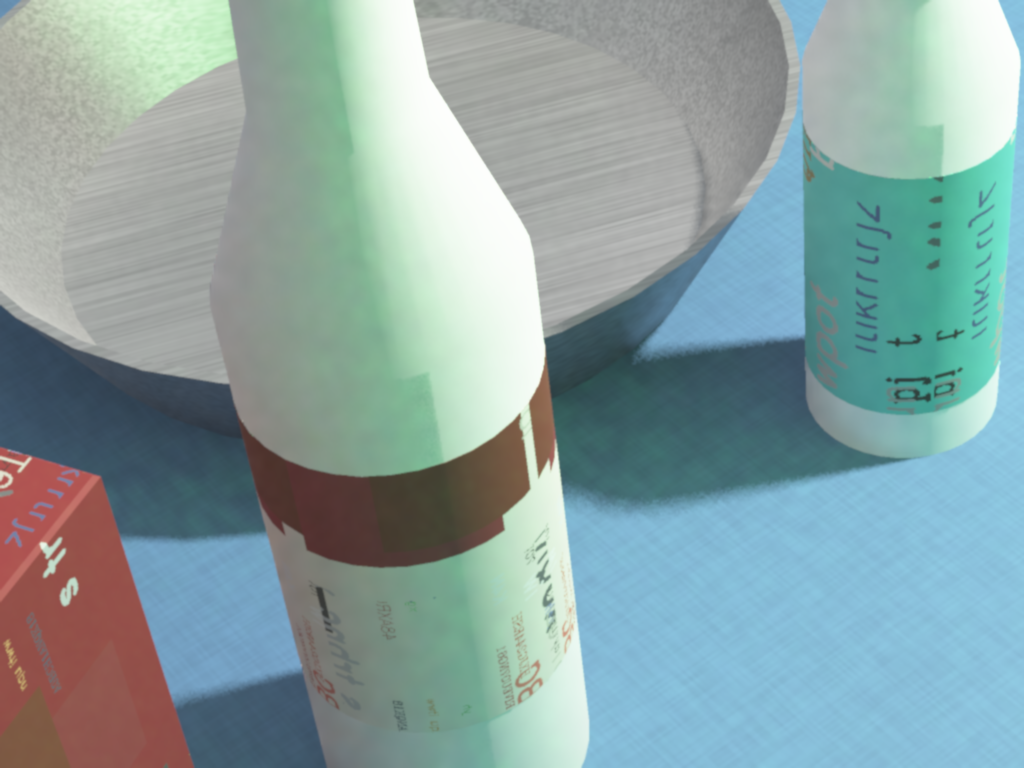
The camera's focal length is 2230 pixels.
How far away does the surface at (x=416, y=543) sit from the point where this was shot?
Answer: 41.7 cm
depth from camera for the surface at (x=83, y=585)
Answer: 36.4 cm
distance from camera to the surface at (x=0, y=150)?
Answer: 63.8 cm
depth of the surface at (x=497, y=505)
Answer: 42.0 cm
The surface at (x=84, y=171) is how far from the camera?
Answer: 66.5 cm
Say the depth of the surface at (x=575, y=547).
Answer: 54.3 cm
